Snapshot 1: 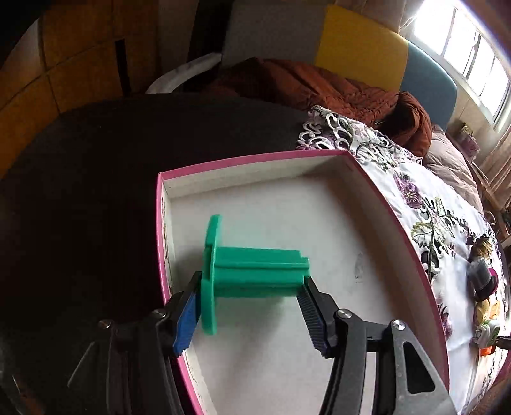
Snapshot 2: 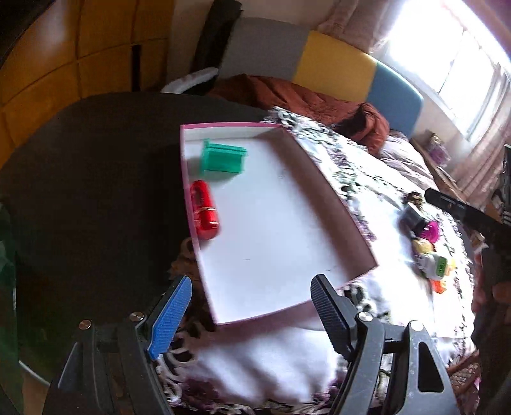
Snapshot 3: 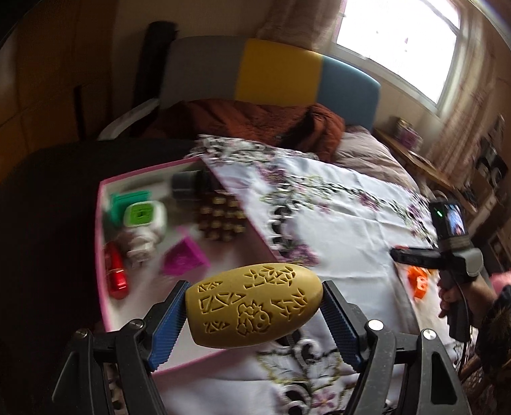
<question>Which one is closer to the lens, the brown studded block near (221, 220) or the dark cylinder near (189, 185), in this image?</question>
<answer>The brown studded block</answer>
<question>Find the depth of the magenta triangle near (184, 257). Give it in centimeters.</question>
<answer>Around 19.5 cm</answer>
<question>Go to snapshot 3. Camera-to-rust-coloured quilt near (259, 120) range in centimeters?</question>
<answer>Around 75.4 cm</answer>
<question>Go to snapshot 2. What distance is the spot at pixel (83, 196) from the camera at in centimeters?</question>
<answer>Around 20.3 cm</answer>
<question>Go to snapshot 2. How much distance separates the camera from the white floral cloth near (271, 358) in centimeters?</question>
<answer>Around 14.6 cm</answer>
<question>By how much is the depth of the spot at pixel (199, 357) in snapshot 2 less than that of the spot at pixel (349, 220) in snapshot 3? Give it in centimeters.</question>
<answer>22.4 cm</answer>
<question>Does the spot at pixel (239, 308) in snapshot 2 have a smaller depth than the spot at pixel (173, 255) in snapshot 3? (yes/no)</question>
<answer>Yes</answer>
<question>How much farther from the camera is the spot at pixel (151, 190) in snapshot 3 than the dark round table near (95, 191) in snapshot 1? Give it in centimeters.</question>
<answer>14.8 cm</answer>
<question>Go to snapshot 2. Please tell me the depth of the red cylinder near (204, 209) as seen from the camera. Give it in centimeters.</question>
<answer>Around 19.6 cm</answer>
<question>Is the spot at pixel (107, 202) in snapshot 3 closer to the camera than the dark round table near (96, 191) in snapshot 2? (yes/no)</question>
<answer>No</answer>
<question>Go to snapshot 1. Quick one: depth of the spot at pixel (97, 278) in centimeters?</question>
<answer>Around 12.3 cm</answer>
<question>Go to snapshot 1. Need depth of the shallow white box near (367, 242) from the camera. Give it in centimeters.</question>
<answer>Around 15.8 cm</answer>
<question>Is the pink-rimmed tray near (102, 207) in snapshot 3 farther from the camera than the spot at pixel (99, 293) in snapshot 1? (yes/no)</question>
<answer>Yes</answer>
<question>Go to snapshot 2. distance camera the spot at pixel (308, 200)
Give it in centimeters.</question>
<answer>Around 27.2 cm</answer>
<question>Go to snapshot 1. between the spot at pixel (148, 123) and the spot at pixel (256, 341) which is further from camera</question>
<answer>The spot at pixel (148, 123)</answer>
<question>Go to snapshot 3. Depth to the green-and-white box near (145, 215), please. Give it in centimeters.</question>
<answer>Around 21.7 cm</answer>
